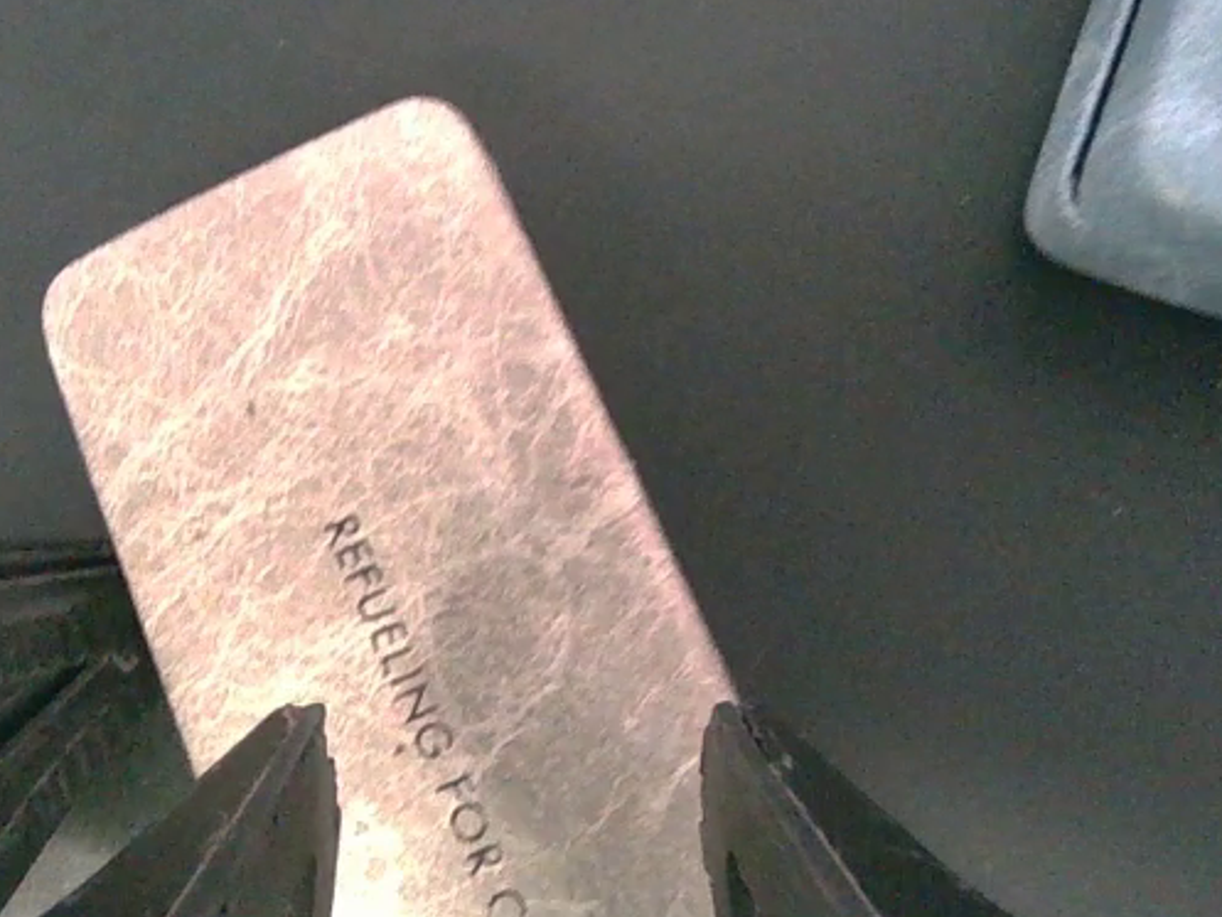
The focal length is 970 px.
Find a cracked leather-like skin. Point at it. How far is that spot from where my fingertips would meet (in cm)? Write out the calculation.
Where the fingertips would meet: at (519, 756), depth ≈ 9.6 cm
Cracked leather-like skin: at (323, 379), depth ≈ 12.2 cm
Forward = object depth − fingertip depth = 12.2 − 9.6 = 2.6 cm
Right of the fingertips ≈ -2.4 cm
Down from the fingertips ≈ -3.9 cm
Straight-line distance = √(forward² + right² + down²) = √(2.6² + (-2.4)² + (-3.9)²) = 5.3 cm
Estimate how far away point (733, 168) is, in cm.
15.3
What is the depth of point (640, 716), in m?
0.111
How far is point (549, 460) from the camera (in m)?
0.117
